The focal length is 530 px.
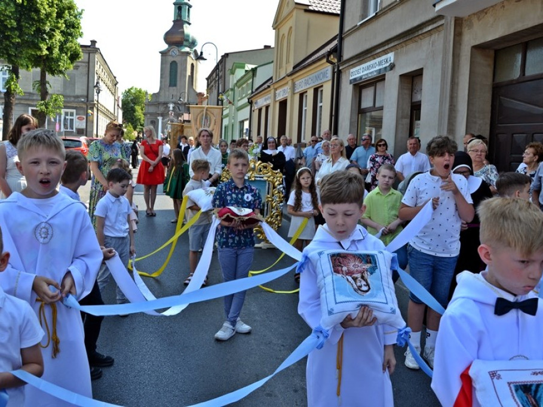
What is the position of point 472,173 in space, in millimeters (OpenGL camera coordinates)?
(2099, 308, -5516)

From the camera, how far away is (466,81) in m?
11.2

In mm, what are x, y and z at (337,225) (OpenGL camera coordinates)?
(342, -113, -2763)

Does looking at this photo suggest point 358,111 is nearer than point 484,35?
No

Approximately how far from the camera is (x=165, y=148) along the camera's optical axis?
628 inches

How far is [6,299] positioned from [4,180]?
4242 mm

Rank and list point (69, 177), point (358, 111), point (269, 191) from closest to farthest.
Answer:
point (69, 177) → point (269, 191) → point (358, 111)

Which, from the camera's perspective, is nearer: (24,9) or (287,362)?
(287,362)

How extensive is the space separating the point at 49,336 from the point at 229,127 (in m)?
50.8

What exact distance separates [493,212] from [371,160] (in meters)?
9.62

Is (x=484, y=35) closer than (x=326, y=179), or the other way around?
(x=326, y=179)

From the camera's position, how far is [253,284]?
3.05 meters

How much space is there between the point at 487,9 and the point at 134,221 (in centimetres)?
841

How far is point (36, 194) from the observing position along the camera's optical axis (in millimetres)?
2825

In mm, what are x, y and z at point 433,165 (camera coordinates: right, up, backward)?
(1404, 334, -4597)

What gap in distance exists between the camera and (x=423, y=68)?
1309 centimetres

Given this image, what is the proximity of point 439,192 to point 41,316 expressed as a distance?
10.6 ft

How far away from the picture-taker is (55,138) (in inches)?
114

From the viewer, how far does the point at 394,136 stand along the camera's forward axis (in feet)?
48.4

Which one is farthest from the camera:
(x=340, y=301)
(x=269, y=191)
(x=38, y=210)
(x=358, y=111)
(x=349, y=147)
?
(x=358, y=111)

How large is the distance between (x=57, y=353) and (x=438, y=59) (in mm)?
11604

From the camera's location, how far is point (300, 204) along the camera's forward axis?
7.70 meters

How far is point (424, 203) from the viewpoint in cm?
454
